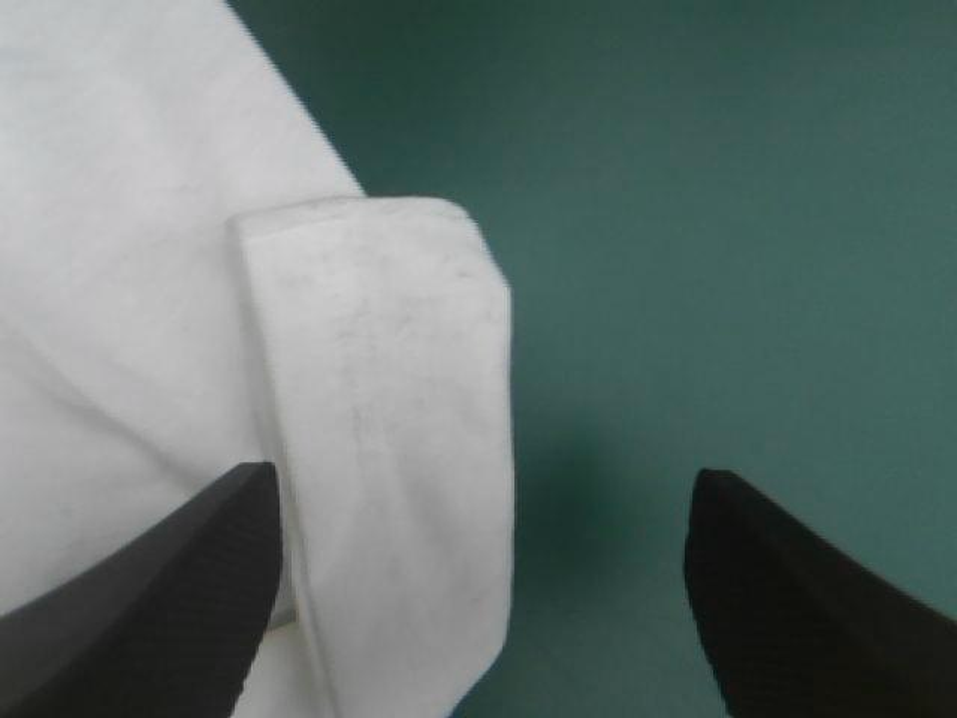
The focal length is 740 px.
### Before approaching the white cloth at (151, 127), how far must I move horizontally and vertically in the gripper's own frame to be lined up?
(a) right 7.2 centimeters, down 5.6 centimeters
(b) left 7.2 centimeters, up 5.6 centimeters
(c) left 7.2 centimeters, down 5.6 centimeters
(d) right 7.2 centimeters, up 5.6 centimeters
(b) left 7.2 centimeters, up 5.6 centimeters

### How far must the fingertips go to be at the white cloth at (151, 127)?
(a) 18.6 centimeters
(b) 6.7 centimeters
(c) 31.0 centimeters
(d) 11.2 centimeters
(d) 11.2 centimeters

